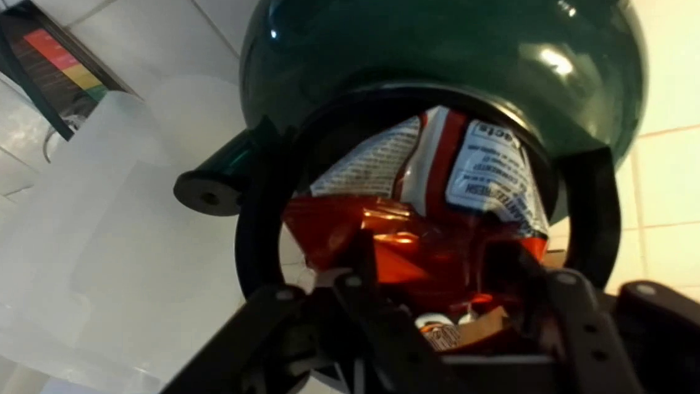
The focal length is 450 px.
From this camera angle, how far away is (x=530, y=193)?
0.531 ft

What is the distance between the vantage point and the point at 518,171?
0.164 m

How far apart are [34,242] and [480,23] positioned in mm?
213

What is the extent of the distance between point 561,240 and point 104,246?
0.352 metres

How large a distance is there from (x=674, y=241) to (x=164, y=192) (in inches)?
15.92

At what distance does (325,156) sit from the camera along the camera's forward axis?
217mm

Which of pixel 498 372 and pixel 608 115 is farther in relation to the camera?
pixel 608 115

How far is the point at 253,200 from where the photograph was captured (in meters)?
0.228

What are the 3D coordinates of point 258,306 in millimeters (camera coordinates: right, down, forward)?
(-23, 27, 112)

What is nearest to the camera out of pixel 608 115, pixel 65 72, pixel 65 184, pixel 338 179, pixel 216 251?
pixel 338 179

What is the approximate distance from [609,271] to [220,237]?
226 millimetres

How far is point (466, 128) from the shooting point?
174 millimetres

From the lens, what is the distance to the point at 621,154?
21.8cm

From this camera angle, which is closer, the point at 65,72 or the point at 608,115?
the point at 608,115

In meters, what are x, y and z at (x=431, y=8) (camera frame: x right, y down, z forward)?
(0.032, -0.074, 0.179)

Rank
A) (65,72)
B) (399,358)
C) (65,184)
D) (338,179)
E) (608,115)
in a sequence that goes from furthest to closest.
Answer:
(65,72), (65,184), (608,115), (338,179), (399,358)

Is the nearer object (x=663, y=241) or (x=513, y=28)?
(x=513, y=28)

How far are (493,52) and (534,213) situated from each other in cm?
6.6

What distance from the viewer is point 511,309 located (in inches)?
5.89

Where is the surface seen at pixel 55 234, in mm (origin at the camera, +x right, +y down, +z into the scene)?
(-137, 17, 212)

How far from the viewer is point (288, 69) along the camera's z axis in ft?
0.713

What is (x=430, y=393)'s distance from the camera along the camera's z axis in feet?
0.249

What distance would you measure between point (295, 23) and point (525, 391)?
17.7 cm
